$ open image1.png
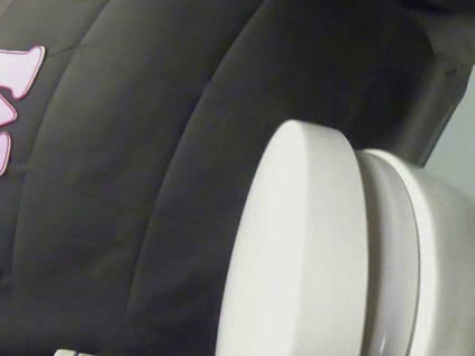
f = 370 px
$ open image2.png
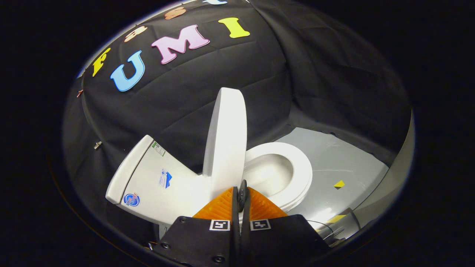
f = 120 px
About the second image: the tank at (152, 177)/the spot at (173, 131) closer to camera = The tank at (152, 177).
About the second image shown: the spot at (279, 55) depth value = 702 mm.
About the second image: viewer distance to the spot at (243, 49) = 607 mm.
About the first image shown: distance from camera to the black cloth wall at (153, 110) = 795 mm.
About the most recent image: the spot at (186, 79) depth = 609 mm.
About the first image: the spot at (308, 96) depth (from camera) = 812 mm.
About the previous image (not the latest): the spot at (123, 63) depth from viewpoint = 769 mm.
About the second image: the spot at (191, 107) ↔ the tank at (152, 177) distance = 576 mm.
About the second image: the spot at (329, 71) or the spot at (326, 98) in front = The spot at (329, 71).
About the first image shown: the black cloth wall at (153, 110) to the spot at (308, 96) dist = 344 mm.
